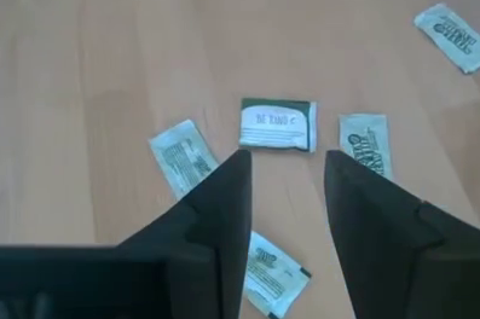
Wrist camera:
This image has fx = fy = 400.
Question: If the Truvia packet at <278, 122> had been mistakenly moved to exactly where the green-and-white packet at <364, 143> is, which way would it need to go back in the image, right or left?
Answer: left

Question: Moving a pointer leftward across the image, is the green-and-white packet at <364, 143> reached after the Truvia packet at <278, 122>?
Answer: no

